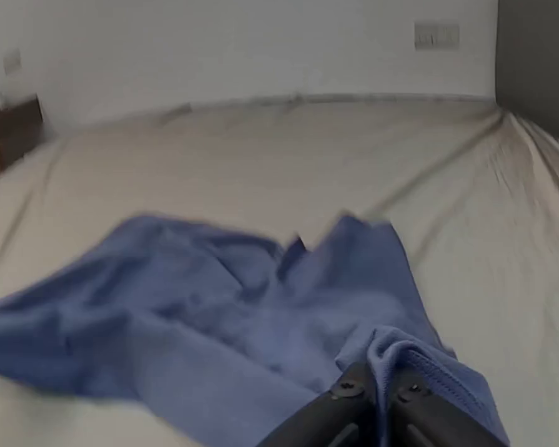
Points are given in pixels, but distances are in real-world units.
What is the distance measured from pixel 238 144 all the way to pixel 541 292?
0.788 metres

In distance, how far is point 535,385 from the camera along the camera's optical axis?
0.220 meters

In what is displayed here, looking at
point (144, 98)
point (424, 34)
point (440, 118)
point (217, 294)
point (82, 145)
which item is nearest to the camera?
point (217, 294)

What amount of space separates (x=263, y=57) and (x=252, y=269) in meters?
1.165

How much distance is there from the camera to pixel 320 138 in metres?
0.887

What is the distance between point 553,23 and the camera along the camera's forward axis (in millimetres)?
620

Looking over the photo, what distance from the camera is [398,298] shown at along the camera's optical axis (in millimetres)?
336

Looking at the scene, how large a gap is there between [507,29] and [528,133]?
497 mm

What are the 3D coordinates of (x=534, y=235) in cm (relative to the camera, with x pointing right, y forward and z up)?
(33.9, 38.9, -1.8)

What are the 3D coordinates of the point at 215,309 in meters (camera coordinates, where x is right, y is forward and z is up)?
(-0.066, 0.346, -0.083)

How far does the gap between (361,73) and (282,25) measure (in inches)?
14.58

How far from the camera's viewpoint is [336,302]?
337 millimetres

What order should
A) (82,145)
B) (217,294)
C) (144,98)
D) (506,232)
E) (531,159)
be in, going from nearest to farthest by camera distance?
(217,294)
(506,232)
(531,159)
(82,145)
(144,98)

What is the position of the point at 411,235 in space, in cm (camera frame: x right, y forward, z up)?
(17.6, 44.9, -1.6)

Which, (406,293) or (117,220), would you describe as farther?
(117,220)

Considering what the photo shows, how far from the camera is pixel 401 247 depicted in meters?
0.417

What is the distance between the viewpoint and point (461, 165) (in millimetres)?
621

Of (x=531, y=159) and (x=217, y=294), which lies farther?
(x=531, y=159)

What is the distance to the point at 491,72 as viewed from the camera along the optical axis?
1.139 m

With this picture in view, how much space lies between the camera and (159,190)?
743 mm

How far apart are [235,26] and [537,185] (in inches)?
49.10

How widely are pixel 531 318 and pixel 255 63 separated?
1.348 metres

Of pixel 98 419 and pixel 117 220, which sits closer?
pixel 98 419
